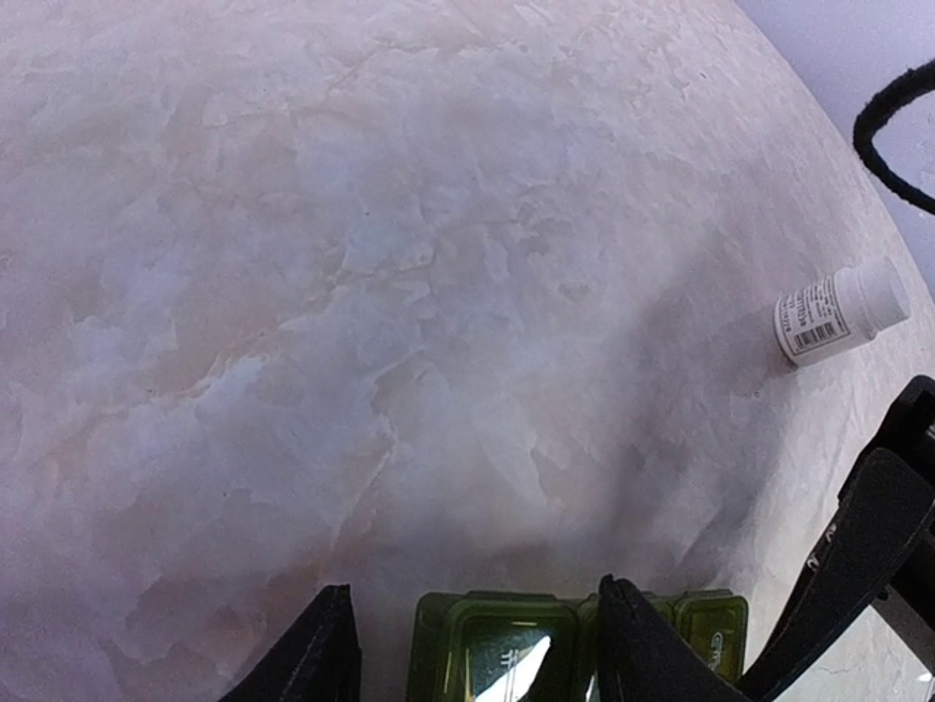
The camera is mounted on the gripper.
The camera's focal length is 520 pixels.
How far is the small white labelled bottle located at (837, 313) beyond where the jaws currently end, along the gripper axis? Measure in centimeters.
9.9 cm

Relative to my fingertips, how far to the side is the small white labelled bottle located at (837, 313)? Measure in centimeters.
15.0 cm to the right

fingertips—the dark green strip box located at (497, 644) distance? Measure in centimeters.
1.1 cm

